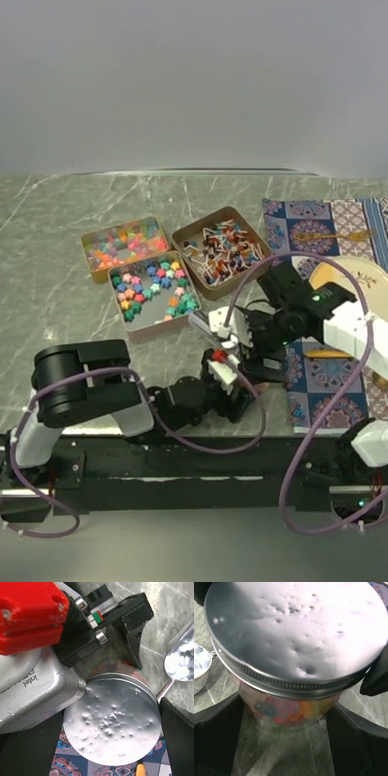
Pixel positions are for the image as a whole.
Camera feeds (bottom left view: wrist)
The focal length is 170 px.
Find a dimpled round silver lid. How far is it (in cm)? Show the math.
Pixel: (113, 730)
Endpoints: (87, 758), (142, 682)
Size in pixels = √((142 − 87)² + (758 − 682)²) = 94 px
Real size ≈ 8.3 cm
Depth = focal length × real size ÷ size in pixels = 170 × 8.3 ÷ 94 = 15.0 cm
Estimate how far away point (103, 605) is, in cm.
11.2
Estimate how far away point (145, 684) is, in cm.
15.0
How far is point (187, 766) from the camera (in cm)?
8.7
